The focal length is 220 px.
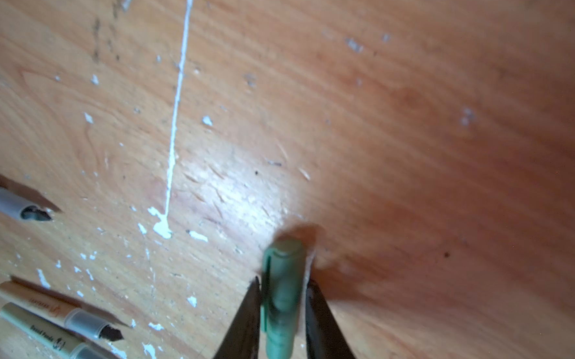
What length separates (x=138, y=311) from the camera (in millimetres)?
143

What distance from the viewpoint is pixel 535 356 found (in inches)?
3.24

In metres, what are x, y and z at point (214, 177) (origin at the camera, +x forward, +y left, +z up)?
(0.091, 0.031, 0.001)

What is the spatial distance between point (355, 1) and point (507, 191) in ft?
0.224

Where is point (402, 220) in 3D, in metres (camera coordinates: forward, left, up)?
(0.077, -0.040, -0.013)

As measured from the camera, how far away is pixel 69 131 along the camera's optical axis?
0.104 m

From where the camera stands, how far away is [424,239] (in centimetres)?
7.8

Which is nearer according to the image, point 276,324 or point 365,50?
point 365,50

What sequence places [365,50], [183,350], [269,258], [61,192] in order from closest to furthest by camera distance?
[365,50]
[269,258]
[61,192]
[183,350]

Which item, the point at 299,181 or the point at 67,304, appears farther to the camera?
the point at 67,304

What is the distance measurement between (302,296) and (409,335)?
4.5cm

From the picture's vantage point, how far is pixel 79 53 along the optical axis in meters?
0.087

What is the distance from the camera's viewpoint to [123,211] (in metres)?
0.114

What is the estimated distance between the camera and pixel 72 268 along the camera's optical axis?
0.482 feet

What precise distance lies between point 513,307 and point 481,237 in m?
0.028

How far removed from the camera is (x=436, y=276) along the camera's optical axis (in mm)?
81

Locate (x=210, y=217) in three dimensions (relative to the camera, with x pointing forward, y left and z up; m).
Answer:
(0.100, 0.035, -0.016)

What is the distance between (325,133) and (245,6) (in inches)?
1.77

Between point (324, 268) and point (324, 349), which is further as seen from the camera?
point (324, 268)

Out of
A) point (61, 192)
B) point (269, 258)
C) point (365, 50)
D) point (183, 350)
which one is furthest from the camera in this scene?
point (183, 350)

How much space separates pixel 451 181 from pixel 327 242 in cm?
4.6

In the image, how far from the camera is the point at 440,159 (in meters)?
0.067
